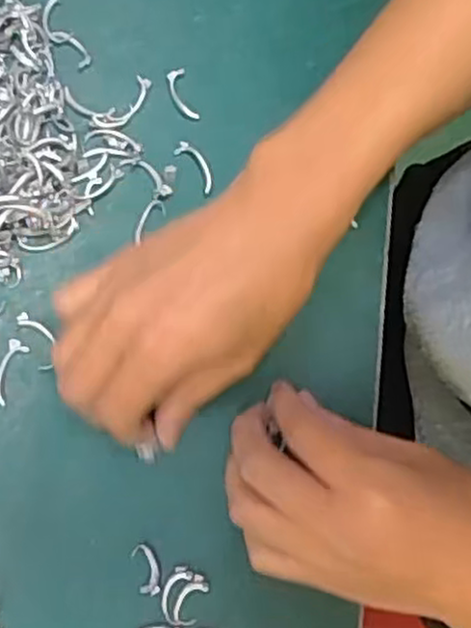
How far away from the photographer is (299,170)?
282 millimetres

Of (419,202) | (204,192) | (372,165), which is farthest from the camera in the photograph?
(419,202)

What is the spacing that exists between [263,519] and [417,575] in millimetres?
58

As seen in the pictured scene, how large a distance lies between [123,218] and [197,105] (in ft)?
0.237

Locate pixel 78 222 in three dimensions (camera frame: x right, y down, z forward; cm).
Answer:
(-7.7, -4.4, 35.0)

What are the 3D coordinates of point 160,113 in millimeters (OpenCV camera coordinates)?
(-39, -102, 371)

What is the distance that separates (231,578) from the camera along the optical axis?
0.992 ft

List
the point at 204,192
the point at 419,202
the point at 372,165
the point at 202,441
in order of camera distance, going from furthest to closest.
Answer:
the point at 419,202 > the point at 204,192 > the point at 202,441 > the point at 372,165

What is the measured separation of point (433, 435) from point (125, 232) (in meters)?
0.209

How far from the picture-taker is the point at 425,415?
0.423m

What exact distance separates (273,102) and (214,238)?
13.0 centimetres

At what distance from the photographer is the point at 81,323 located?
28.8 cm

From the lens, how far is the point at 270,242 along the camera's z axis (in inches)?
10.72

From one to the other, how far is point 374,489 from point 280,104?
20.6cm

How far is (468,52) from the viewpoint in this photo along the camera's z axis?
301 millimetres

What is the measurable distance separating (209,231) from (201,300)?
0.029 meters

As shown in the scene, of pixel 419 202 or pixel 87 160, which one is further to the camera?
pixel 419 202

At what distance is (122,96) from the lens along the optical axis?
14.65 inches

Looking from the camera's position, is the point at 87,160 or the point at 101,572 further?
the point at 87,160

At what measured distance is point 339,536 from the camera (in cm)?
26.2

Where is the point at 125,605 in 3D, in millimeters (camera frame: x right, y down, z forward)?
(-46, 121, 295)

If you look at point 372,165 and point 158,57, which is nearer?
point 372,165

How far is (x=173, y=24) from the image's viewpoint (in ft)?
1.279
